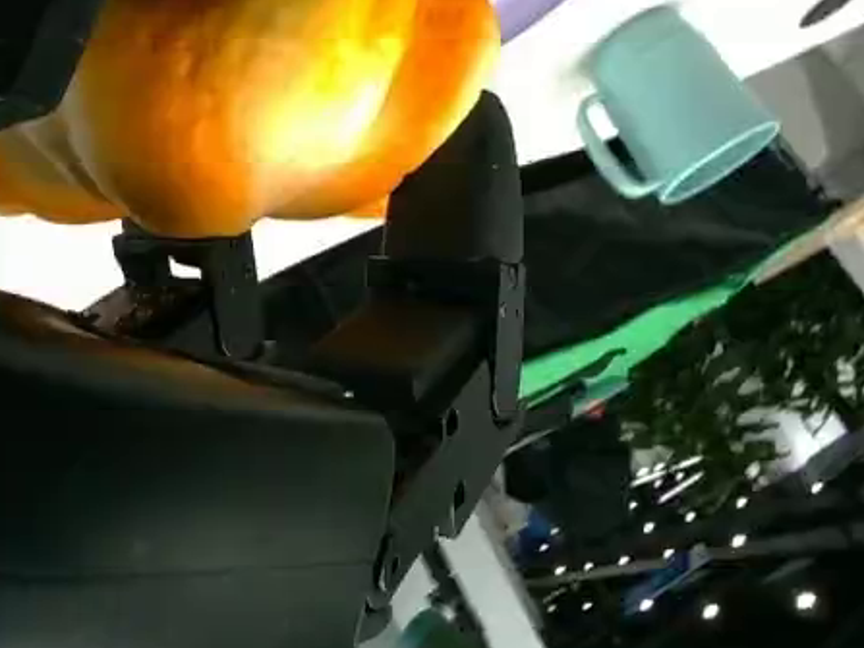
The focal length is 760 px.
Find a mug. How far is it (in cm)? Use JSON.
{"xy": [689, 122], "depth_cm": 41.8}
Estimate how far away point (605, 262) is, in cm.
98.1
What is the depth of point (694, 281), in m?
0.993
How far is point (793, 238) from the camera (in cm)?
105.2
